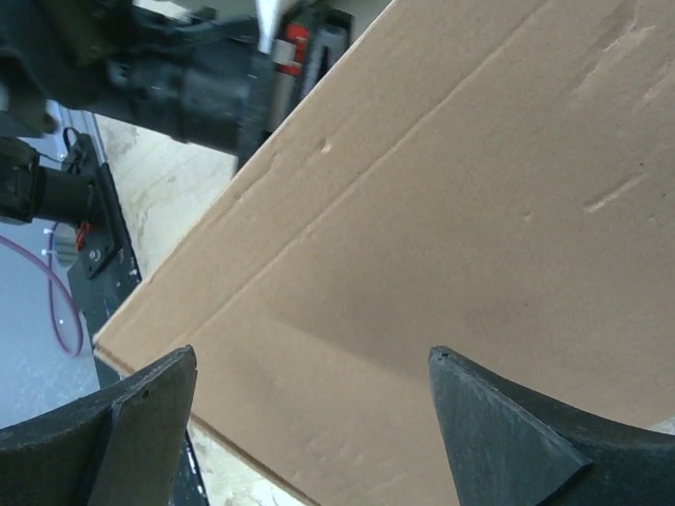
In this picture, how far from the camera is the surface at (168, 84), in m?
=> Around 0.208 m.
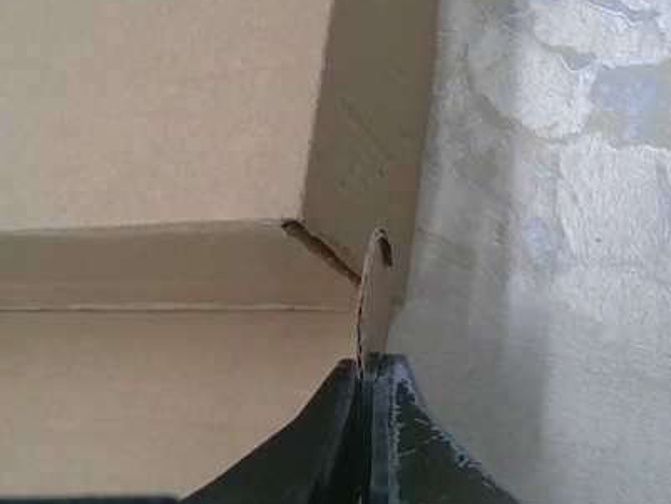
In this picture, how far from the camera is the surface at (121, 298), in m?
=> Around 0.204 m.
